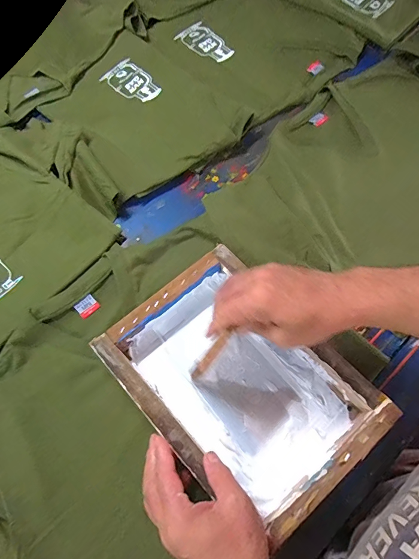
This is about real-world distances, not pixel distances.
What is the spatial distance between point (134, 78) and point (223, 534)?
2.397ft

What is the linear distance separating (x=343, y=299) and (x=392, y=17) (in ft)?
2.24

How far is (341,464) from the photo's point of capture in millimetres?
403

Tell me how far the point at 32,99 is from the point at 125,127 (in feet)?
0.64

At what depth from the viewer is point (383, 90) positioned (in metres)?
0.67

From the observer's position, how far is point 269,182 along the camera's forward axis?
58.3 cm

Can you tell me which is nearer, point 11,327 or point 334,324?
point 334,324

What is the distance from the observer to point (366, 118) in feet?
2.11

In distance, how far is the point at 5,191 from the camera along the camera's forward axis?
57.8 cm

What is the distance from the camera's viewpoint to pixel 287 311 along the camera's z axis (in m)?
0.35

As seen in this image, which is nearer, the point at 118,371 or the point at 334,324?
the point at 334,324

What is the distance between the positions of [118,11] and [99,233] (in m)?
0.52

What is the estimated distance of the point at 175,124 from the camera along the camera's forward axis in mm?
635

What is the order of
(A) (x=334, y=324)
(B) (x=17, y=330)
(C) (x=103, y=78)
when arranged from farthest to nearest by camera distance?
1. (C) (x=103, y=78)
2. (B) (x=17, y=330)
3. (A) (x=334, y=324)

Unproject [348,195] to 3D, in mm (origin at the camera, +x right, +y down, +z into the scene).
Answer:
(225, -136, 595)

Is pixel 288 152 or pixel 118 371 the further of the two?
pixel 288 152

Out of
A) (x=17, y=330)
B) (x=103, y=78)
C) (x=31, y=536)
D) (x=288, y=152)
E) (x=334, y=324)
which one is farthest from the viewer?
(x=103, y=78)

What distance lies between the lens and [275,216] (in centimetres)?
55.1

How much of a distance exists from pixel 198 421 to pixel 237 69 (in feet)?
2.12

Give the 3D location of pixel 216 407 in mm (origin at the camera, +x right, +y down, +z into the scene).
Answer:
(10, 164, 470)

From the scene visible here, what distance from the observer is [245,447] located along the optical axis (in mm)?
451

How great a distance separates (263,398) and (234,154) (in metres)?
0.40

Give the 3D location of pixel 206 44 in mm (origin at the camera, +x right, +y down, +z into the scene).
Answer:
(-5, -477, 745)
